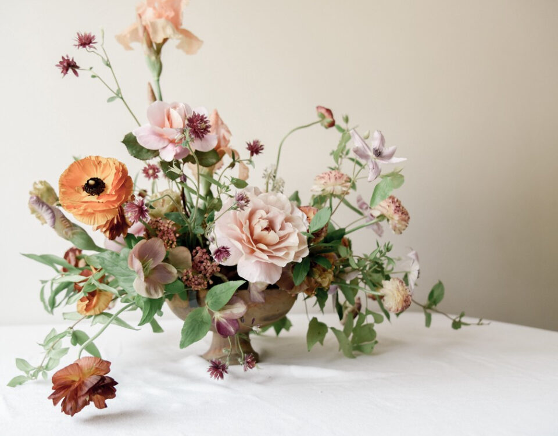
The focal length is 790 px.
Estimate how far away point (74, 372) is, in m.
0.929
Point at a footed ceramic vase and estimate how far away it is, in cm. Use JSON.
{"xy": [253, 312], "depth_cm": 105.8}
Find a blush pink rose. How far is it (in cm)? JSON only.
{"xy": [261, 236], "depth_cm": 96.6}
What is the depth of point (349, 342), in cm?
113.9
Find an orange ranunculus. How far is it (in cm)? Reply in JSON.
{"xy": [95, 189], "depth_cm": 92.6}
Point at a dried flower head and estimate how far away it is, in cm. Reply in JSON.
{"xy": [83, 385], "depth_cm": 91.0}
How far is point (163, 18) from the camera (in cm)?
100.0
